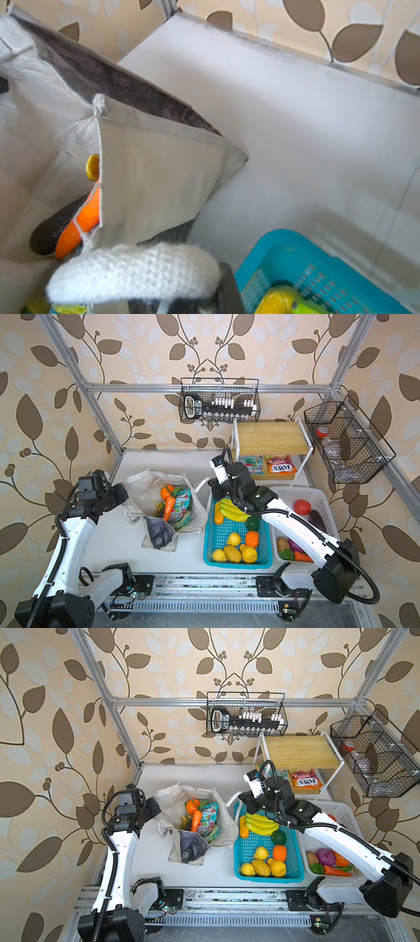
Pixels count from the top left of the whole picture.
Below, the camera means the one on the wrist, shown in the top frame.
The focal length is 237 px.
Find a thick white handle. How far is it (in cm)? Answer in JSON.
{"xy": [134, 273], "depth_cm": 7.1}
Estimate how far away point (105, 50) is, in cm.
68.4
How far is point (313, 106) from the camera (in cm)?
45.4
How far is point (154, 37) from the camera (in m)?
0.679
